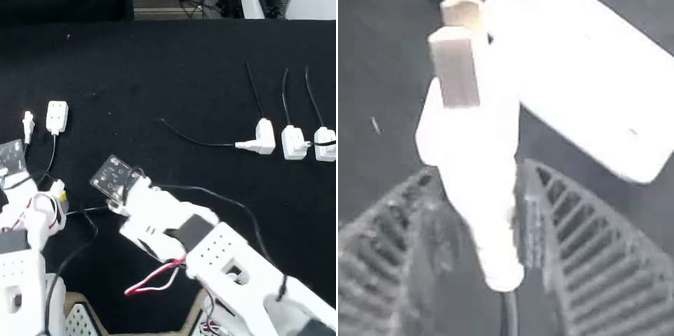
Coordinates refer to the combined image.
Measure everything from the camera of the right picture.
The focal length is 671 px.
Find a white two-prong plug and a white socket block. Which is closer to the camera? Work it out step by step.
White two-prong plug: pixel (466, 144), depth ≈ 11.3 cm
White socket block: pixel (603, 83), depth ≈ 16.2 cm
Compare the depths: 11.3 < 16.2
Answer: white two-prong plug
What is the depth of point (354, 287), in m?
0.094
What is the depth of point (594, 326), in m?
0.089
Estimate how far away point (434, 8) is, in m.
0.178
